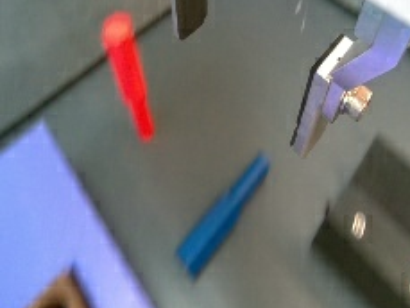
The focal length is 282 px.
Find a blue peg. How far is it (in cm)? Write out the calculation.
Pixel: (223, 217)
Edges: (213, 205), (235, 221)
Size in the image = √((235 − 213)² + (221 − 205)²) = 27 px
Physical size ≈ 2.1 cm
Distance from the camera = focal length × physical size / size in the image = 282 × 2.1 / 27 = 21.9 cm
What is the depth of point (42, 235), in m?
0.187
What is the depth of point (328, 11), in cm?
37.6
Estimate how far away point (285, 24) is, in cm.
36.6
